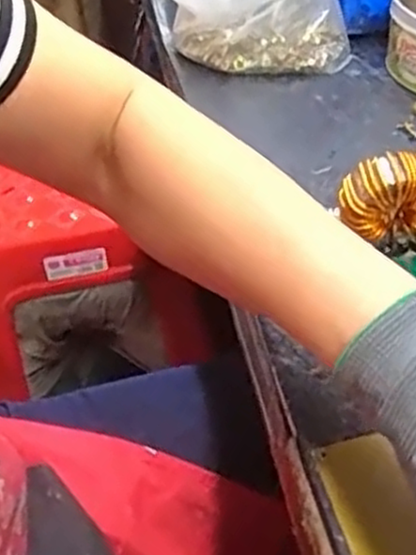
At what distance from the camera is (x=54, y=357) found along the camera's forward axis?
1.05m

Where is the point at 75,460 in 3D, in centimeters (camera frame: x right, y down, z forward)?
(-8.8, 12.2, 51.4)

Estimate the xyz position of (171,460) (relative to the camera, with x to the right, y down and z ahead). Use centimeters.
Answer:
(-2.5, 12.4, 51.9)

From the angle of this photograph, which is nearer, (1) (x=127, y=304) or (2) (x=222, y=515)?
(2) (x=222, y=515)

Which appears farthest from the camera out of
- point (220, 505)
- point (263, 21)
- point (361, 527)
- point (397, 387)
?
point (263, 21)

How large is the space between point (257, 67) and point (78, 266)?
0.41m

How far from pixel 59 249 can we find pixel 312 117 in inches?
18.20

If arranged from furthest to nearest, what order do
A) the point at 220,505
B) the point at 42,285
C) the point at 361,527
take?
1. the point at 42,285
2. the point at 220,505
3. the point at 361,527

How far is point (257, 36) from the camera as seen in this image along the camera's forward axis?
63.8 centimetres

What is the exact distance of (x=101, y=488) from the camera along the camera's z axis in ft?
1.67

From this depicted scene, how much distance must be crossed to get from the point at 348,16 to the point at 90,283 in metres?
0.47

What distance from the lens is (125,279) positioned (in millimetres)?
977

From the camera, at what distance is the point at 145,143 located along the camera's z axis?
35.9cm

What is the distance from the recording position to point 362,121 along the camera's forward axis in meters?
0.56

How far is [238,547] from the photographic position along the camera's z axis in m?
0.55

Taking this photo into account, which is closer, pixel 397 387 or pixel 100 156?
pixel 397 387

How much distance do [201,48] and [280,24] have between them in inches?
2.88

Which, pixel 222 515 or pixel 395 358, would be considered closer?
pixel 395 358

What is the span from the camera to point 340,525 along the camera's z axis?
0.31m

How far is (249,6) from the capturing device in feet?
1.98

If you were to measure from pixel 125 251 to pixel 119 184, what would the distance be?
23.52 inches

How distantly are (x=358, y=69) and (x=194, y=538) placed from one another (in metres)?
0.40

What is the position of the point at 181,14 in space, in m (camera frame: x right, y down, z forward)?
(-0.025, -0.249, 0.681)
